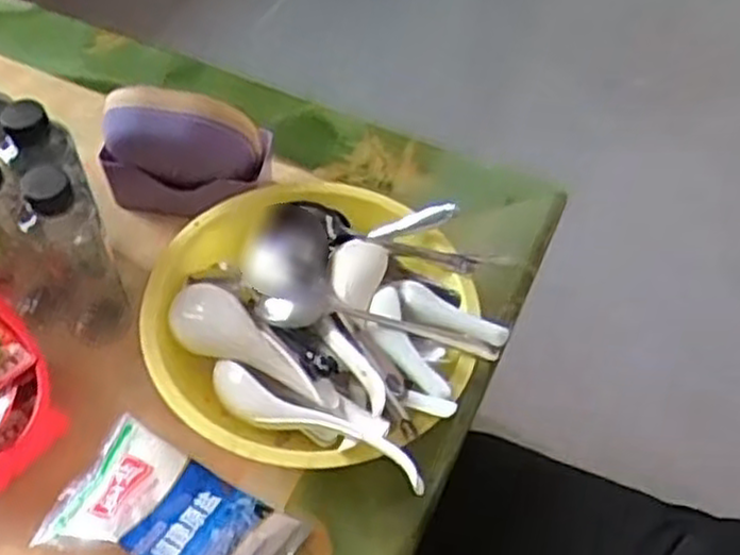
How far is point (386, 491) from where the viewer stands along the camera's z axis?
24.26 inches

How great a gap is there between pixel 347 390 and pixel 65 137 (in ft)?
0.944

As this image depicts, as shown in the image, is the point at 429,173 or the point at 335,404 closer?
the point at 335,404

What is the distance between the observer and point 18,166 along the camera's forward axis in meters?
0.587

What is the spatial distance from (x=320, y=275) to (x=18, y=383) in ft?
0.796

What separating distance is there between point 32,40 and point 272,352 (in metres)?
0.512

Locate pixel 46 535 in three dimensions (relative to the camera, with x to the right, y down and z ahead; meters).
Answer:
(-0.218, 0.174, 0.531)

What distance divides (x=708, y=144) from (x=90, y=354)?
107.6 centimetres

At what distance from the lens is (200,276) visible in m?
0.665

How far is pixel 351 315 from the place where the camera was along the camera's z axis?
0.618m

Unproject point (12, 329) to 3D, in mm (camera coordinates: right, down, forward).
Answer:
(-277, 40, 617)

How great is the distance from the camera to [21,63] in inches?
33.62

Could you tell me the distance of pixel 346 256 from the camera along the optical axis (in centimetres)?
67.4

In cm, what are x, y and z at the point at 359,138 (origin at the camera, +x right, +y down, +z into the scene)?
(-1.1, -13.7, 82.2)

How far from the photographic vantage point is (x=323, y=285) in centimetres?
62.4

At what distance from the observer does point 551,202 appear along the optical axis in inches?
31.71

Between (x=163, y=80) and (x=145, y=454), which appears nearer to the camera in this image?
(x=145, y=454)

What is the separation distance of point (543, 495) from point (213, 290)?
30.7 cm

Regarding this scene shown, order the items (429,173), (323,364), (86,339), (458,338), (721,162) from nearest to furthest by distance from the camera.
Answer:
(323,364), (458,338), (86,339), (429,173), (721,162)

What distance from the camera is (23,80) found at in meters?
0.854

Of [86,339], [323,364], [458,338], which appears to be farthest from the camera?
[86,339]

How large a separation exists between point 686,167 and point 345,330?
0.969m

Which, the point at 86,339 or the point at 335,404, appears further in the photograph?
the point at 86,339
